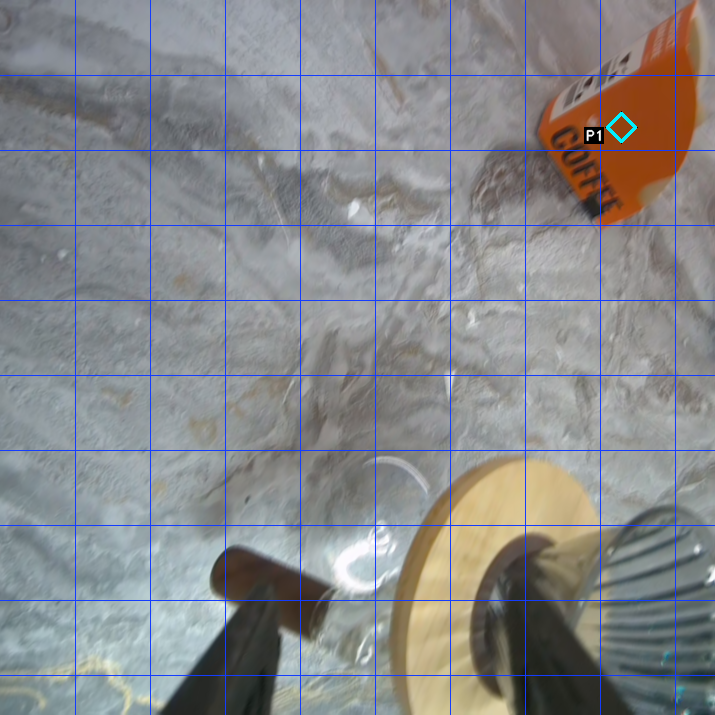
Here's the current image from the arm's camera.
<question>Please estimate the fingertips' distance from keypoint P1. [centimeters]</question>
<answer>37.1 centimetres</answer>
